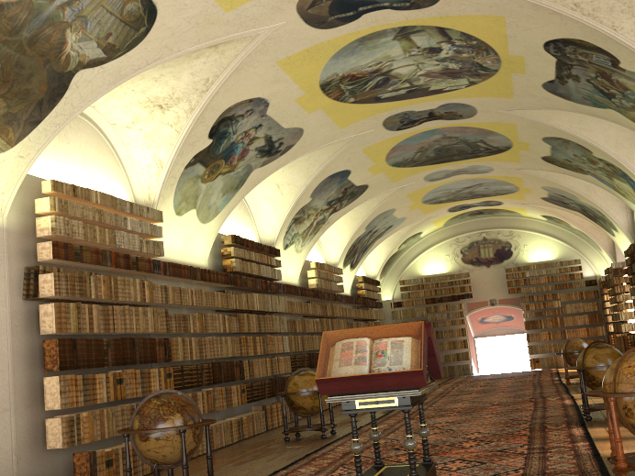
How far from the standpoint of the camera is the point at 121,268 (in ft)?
47.0

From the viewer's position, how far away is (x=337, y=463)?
12.6 metres

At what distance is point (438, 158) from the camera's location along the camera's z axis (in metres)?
26.2

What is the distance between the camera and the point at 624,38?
1364cm

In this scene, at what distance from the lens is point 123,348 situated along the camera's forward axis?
14.0 metres

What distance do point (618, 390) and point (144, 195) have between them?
10.5 metres

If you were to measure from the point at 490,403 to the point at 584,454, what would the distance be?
10284mm

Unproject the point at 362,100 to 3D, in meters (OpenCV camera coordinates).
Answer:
(1.05, -3.20, 18.91)

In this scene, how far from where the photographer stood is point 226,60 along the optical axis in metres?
14.5

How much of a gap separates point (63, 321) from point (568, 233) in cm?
3096

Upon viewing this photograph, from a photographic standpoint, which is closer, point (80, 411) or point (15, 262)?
point (15, 262)

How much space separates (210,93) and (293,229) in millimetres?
10127

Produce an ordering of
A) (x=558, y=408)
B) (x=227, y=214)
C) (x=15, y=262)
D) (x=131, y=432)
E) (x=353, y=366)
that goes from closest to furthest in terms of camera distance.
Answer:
(x=353, y=366) < (x=131, y=432) < (x=15, y=262) < (x=558, y=408) < (x=227, y=214)

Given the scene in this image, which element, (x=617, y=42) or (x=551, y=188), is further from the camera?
(x=551, y=188)

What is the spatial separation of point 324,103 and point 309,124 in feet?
3.29

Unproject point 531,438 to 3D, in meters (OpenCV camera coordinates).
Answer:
(3.44, 3.23, 13.30)

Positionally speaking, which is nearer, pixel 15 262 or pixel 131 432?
pixel 131 432

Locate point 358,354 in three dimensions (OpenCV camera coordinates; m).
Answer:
(0.47, 1.36, 9.57)

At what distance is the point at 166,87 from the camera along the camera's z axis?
48.7 feet

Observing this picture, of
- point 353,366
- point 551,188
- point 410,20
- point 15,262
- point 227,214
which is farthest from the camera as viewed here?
point 551,188

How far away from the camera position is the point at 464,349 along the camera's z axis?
39575 mm

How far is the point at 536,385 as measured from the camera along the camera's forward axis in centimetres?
2642

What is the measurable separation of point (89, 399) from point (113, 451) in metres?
0.92
